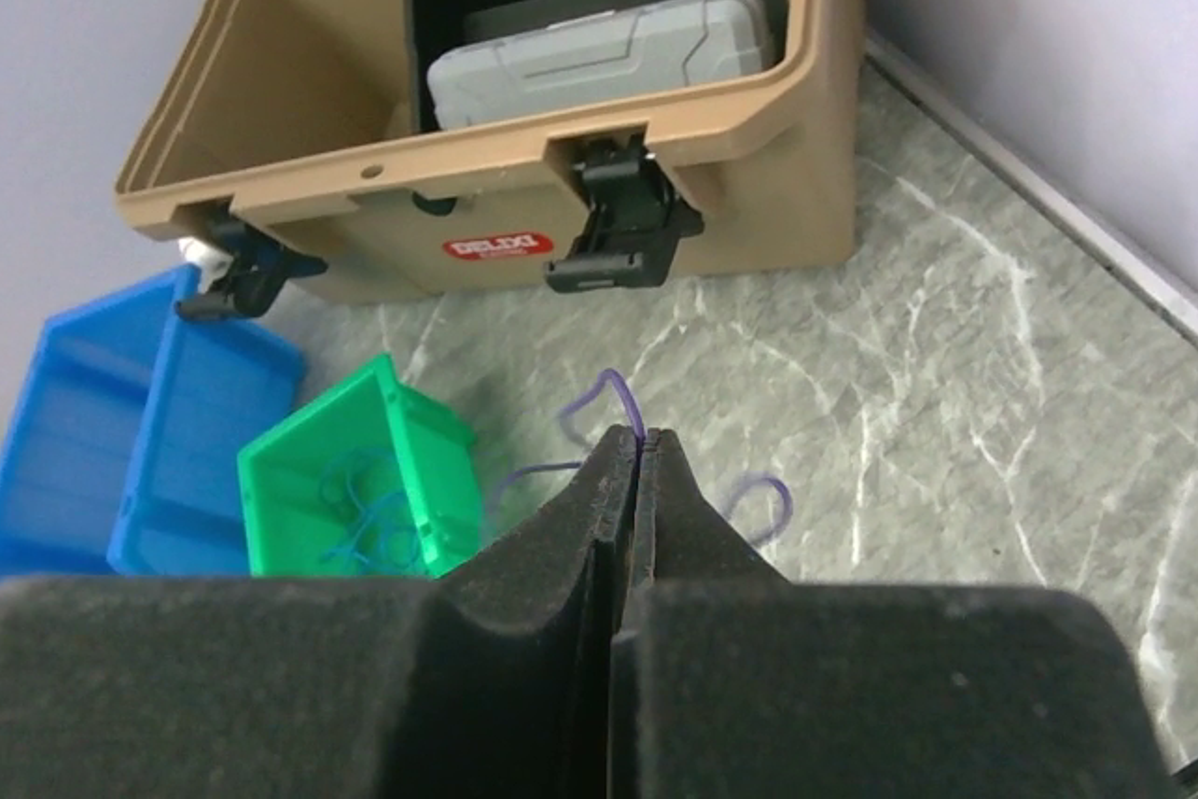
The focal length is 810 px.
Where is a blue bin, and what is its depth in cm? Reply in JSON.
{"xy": [153, 389], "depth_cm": 50.7}
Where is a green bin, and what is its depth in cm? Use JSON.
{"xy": [357, 476], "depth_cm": 54.6}
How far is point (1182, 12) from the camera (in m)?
0.325
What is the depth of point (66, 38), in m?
0.593
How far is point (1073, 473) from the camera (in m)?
0.379
